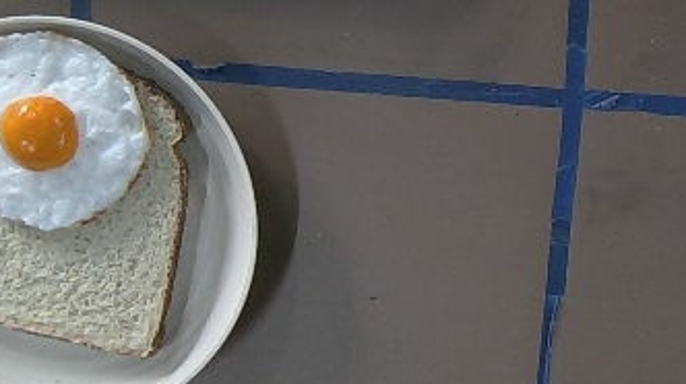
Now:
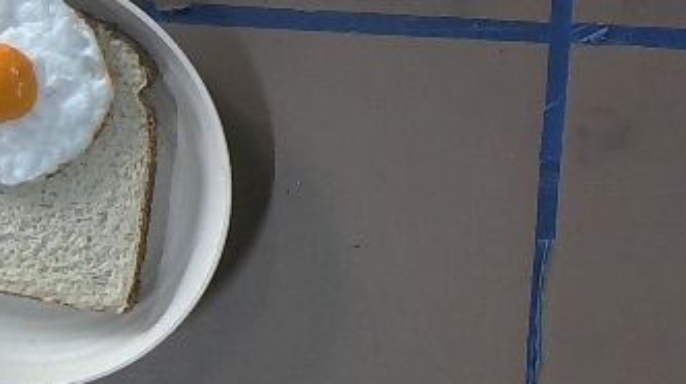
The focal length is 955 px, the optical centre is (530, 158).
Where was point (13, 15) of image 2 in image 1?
[59, 70]
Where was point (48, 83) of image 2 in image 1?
[88, 135]
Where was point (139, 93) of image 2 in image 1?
[173, 146]
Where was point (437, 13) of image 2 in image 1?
[457, 77]
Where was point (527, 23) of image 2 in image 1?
[543, 89]
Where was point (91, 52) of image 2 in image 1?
[131, 106]
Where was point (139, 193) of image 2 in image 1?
[168, 241]
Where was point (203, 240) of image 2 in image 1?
[227, 289]
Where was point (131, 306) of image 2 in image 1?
[155, 350]
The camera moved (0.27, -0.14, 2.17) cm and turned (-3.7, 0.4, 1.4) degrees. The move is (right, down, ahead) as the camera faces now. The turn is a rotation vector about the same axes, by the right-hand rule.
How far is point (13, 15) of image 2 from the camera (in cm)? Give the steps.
Match in image 1: (59, 70)
Lens distortion: small
Corrected for the turn = (59, 70) rotated by (3.7, -0.4, -1.4) degrees = (44, 19)
Shift in x = 44 - 13 = 31 px
Pixels from centre = 44 - 530 = -486 px
Depth = (focal length * move right - pixels from centre * move ahead) / shift = (955 * 0.27 - (-486) * 2.17) / 31 = (257.85 - (-1054.62)) / 31 = 1312.47 / 31 = 42.3 cm
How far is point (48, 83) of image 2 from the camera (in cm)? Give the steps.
Match in image 1: (88, 135)
Lens distortion: small
Corrected for the turn = (88, 135) rotated by (3.7, -0.4, -1.4) degrees = (77, 84)
Shift in x = 77 - 48 = 29 px
Pixels from centre = 77 - 530 = -453 px
Depth = (focal length * move right - pixels from centre * move ahead) / shift = (955 * 0.27 - (-453) * 2.17) / 29 = (257.85 - (-983.01)) / 29 = 1240.86 / 29 = 42.8 cm
